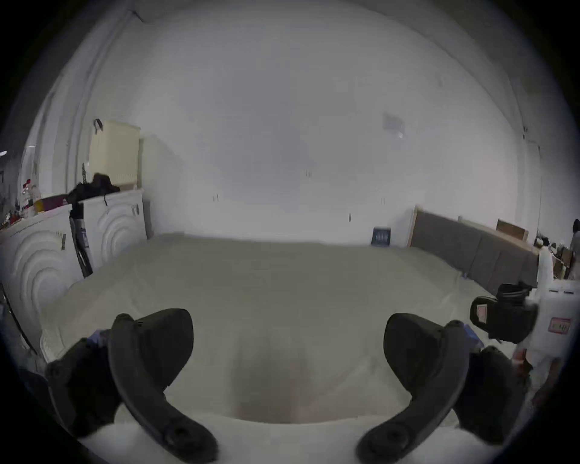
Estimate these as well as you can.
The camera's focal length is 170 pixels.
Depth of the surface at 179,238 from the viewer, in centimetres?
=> I'd estimate 106.9 cm.
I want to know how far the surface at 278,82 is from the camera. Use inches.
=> Estimated at 36.6 in.
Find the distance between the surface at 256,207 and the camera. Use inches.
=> The camera is 46.7 in from the surface at 256,207.
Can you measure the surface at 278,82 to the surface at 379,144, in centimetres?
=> Close to 89.0 cm.
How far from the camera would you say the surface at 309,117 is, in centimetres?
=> Maybe 103.0 cm.
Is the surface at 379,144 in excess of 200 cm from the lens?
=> no
